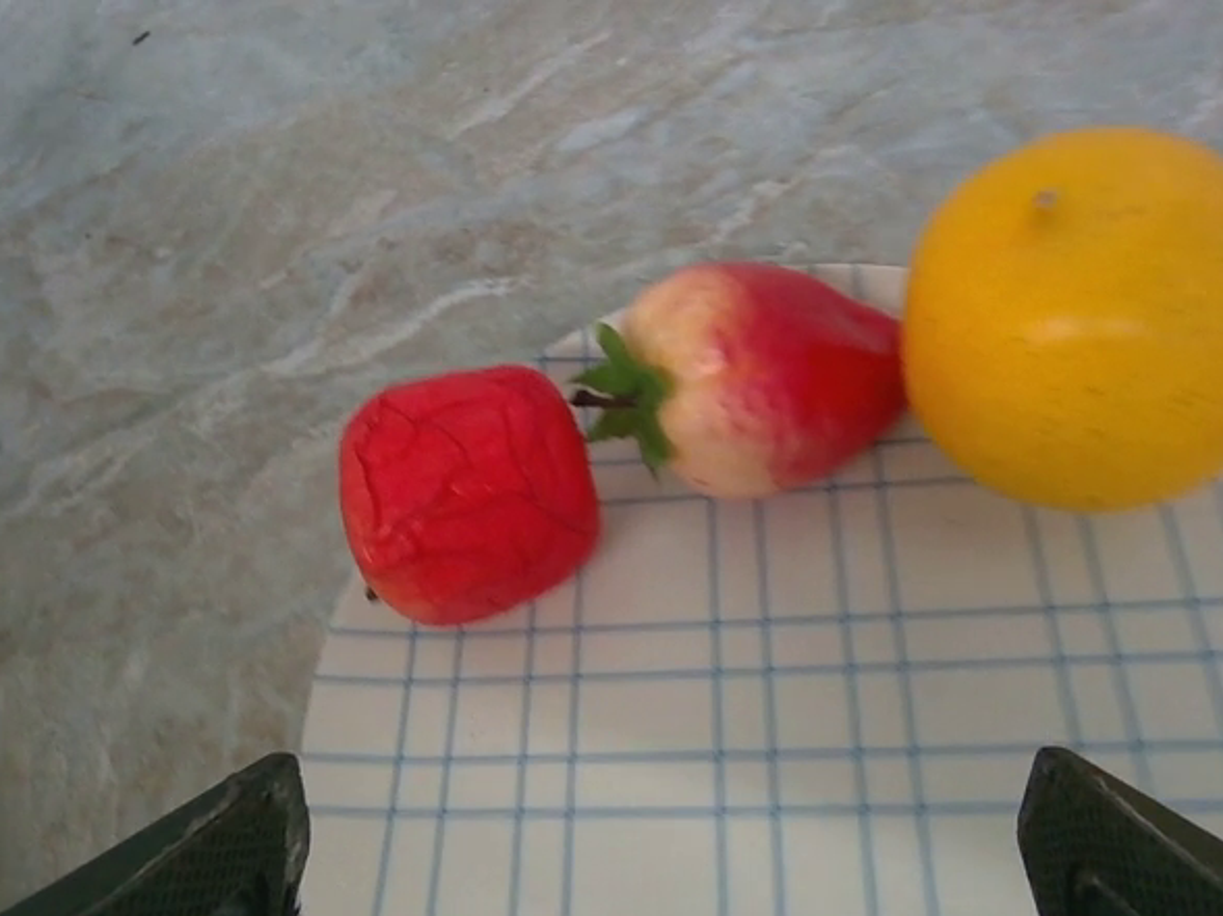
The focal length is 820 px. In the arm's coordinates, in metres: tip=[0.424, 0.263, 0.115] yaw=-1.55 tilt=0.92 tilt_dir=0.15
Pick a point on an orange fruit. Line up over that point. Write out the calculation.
Orange fruit: at (1105, 295)
Where the gripper would land: (736, 846)
Error right in the picture ≈ 0.075 m
Error up in the picture ≈ 0.085 m
Picture right, in the arm's axes = (cos(yaw), sin(yaw)) = (cos(-1.55), sin(-1.55)) = (0.021, -1.000)
Picture up, in the arm's axes = (-sin(yaw), cos(yaw)) = (1.000, 0.021)
Move = error right · picture right + error up · picture up = 0.075 · (0.021, -1.000) + 0.085 · (1.000, 0.021) = (0.087, -0.073) m
Goal = tip + move = (0.424, 0.263) + (0.087, -0.073) = (0.511, 0.190) m
Distance to move = √(0.087² + (-0.073)²) = 0.114 m
Lined up before the move (within 0.02 m)? 0.114 ≥ 0.02, so no
